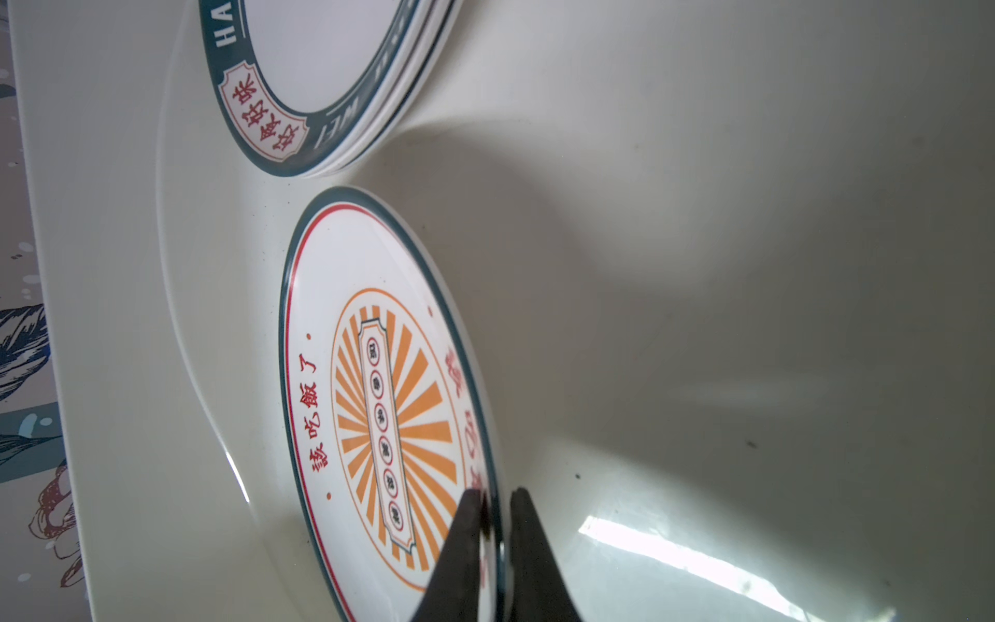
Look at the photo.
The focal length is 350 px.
the plate at <385, 407> L-R distance from jaws: 5 centimetres to the left
the plate at <385, 407> z-depth: 15 centimetres
